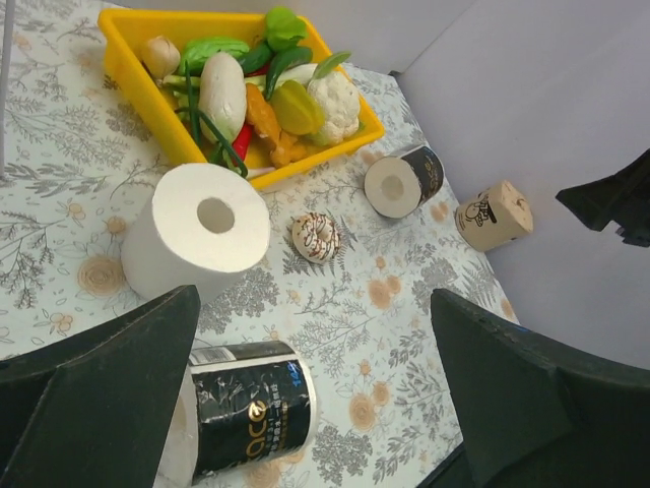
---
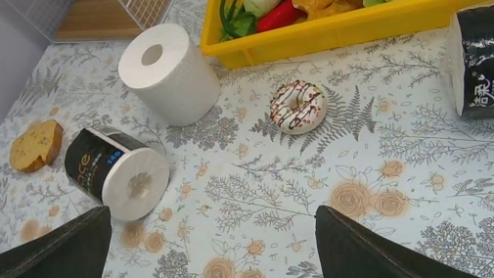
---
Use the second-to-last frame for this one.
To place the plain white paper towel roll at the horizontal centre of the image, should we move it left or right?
right
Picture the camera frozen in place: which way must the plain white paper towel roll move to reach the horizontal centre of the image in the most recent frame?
right
